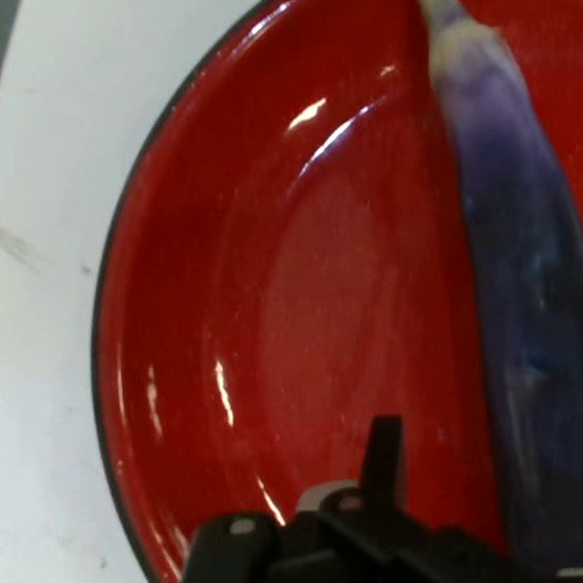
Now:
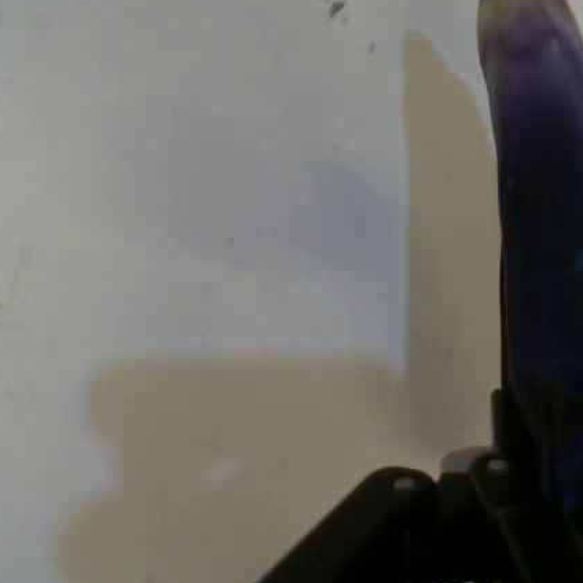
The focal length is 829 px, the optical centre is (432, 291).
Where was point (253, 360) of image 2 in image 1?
out of view
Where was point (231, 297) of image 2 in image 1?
out of view
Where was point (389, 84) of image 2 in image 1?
out of view
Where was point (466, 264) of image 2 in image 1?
out of view
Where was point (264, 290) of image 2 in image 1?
out of view
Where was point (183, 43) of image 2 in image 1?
out of view
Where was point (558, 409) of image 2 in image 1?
moved
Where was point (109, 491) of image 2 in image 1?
out of view
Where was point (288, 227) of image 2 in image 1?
out of view
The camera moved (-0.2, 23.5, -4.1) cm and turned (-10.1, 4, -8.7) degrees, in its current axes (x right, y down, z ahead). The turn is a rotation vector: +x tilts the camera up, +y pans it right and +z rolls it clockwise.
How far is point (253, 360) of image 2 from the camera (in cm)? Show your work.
Same point in image 1: out of view, so can't triangulate
Depth ~ 27.6 cm
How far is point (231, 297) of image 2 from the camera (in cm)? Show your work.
Same point in image 1: out of view, so can't triangulate
Depth ~ 27.8 cm
